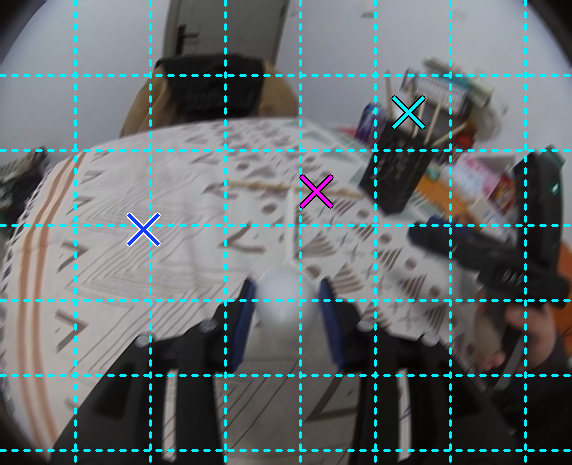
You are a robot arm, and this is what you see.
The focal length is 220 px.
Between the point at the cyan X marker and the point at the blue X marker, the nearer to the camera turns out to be the point at the blue X marker.
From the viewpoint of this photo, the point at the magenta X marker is 29.7 centimetres away.
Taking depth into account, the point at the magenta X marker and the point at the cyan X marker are 17.8 centimetres apart.
